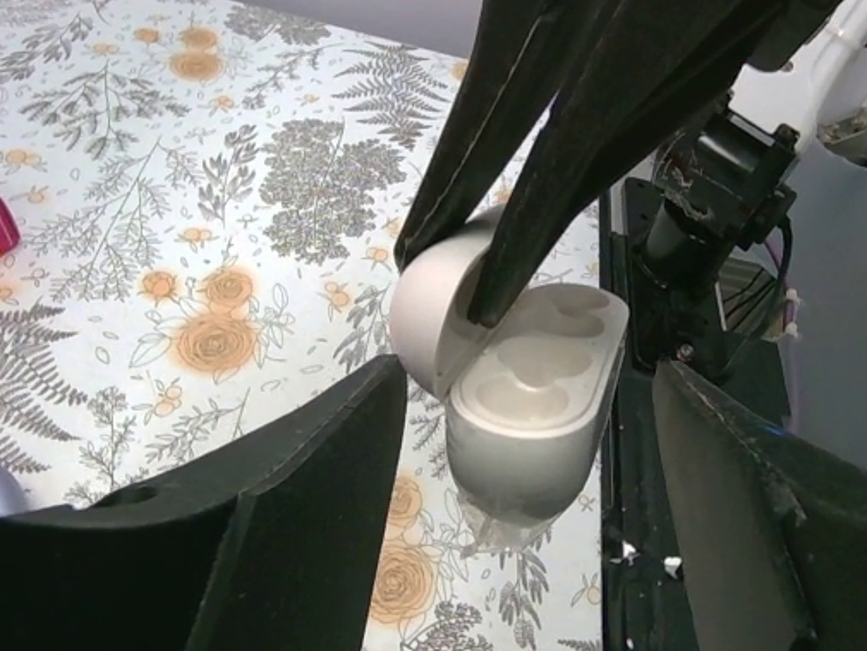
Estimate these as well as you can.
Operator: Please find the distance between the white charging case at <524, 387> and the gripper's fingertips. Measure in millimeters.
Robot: 39
